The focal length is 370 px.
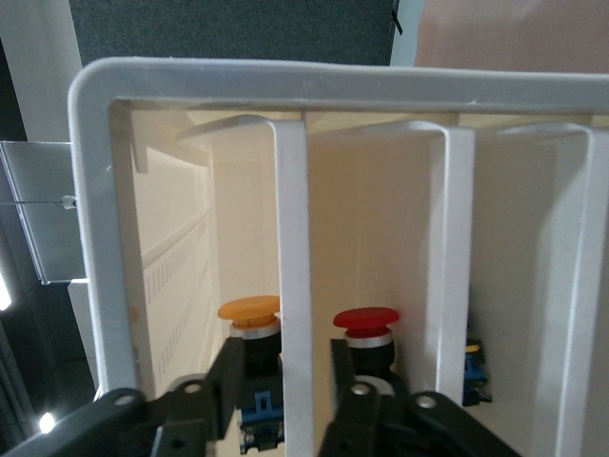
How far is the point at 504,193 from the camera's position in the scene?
0.21 m

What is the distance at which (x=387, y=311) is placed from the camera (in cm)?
21.3

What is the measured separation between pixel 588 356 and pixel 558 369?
15 mm

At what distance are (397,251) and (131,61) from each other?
150 millimetres

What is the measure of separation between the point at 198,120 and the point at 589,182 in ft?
0.54

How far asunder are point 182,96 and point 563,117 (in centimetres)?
15.5

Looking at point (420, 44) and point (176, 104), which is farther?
point (420, 44)

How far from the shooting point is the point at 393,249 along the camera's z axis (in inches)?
8.17

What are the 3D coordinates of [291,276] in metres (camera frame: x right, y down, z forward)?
(-0.006, 0.016, 0.136)

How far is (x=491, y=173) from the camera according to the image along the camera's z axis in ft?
0.73

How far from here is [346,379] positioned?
0.12m

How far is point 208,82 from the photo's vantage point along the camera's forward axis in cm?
11.8

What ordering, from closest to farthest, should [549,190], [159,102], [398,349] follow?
[159,102] → [549,190] → [398,349]

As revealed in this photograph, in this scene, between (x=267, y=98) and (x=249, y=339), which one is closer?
(x=267, y=98)

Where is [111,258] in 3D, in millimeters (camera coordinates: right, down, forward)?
(-66, 9, 123)

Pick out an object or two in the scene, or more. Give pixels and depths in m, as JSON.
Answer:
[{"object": "button", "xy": [249, 312], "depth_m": 0.194}]

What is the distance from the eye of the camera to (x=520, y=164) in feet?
0.65

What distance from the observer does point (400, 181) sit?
189mm
